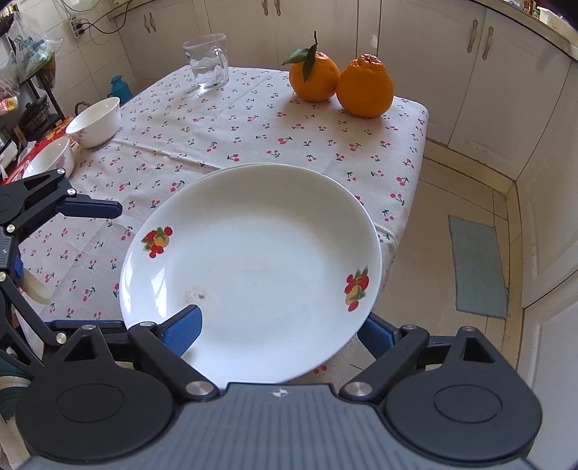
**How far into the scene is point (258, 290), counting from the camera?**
178 millimetres

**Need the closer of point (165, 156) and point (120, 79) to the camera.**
point (165, 156)

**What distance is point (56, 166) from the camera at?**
287 millimetres

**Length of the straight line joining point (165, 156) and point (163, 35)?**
1467 millimetres

